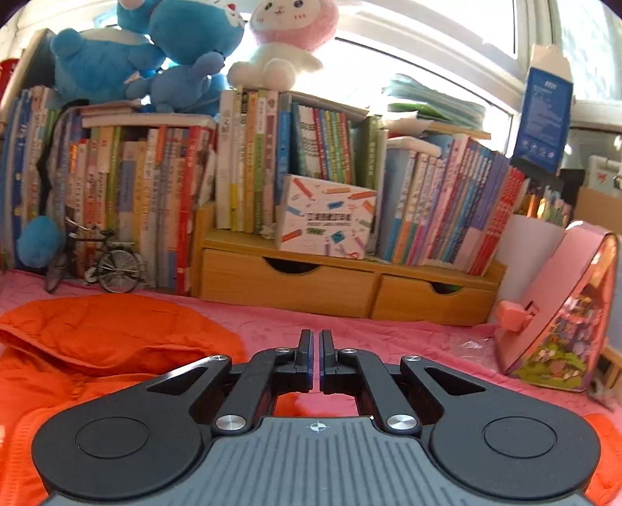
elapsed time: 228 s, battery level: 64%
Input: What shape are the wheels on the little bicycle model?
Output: Round, like circles
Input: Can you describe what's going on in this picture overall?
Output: A black and grey gripper reaches into a bright, cozy spot by a window, over bedding with something puffy and orange lying on it. Behind it are rows of colorful books, some of them on a low wooden unit with drawers. Plush toys sit on top of the books, and a little bicycle model and a pink case stand nearby.
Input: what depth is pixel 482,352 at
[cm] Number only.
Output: 33.0
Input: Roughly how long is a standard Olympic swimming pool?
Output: 50 metres
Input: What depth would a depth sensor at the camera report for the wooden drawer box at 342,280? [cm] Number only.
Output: 38.5
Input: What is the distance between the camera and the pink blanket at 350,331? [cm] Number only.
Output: 33.8
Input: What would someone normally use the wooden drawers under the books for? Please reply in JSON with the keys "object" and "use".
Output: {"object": "wooden drawers", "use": "storing small items"}
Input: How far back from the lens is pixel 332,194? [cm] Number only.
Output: 34.6
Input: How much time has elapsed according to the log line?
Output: 228 s
